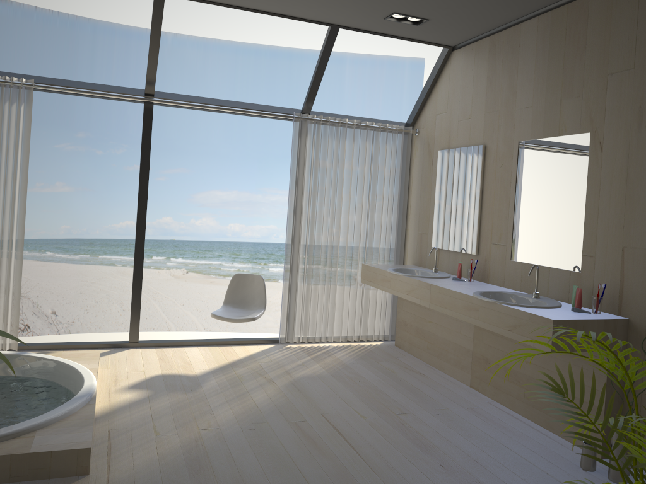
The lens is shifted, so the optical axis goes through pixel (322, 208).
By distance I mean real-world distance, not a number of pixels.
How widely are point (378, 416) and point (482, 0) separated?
9.29 feet

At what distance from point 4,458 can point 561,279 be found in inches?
126

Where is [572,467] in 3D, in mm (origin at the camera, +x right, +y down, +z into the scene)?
(1310, 1363, 2931)

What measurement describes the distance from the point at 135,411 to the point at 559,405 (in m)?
2.53

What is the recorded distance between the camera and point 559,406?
3359 mm

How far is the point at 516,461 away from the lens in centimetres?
296

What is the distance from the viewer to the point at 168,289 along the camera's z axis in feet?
48.3

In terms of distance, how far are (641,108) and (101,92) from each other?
3768 millimetres

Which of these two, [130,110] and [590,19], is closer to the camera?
[590,19]

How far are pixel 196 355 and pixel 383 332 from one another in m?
1.79

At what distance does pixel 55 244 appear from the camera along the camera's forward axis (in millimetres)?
13628

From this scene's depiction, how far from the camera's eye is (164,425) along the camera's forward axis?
3138 millimetres

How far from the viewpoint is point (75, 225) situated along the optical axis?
45.4 feet

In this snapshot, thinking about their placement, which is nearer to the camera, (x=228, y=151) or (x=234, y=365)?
(x=234, y=365)

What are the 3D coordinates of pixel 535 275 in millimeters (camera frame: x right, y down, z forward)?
(1447, 453, 3794)

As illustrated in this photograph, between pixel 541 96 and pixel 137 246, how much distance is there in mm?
3341

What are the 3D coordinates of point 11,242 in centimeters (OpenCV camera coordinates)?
(-235, 26, 422)

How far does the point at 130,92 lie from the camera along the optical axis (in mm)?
4603

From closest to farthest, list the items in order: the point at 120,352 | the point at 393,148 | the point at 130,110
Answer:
the point at 120,352, the point at 393,148, the point at 130,110

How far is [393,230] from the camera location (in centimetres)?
538

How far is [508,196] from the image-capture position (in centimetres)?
411

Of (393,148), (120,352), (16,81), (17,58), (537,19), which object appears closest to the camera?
(537,19)

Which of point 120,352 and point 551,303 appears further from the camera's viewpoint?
point 120,352
